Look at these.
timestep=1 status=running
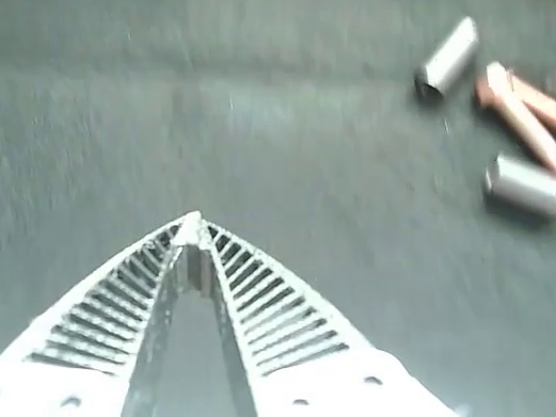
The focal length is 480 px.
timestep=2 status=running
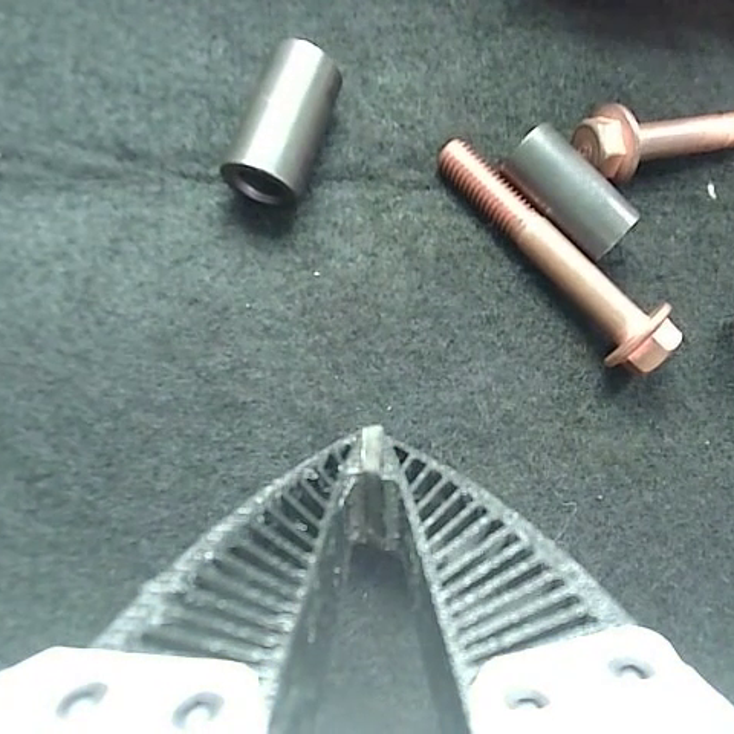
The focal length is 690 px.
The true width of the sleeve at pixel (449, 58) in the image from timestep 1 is 0.018 metres.
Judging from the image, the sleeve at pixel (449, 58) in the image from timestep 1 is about 0.045 metres long.
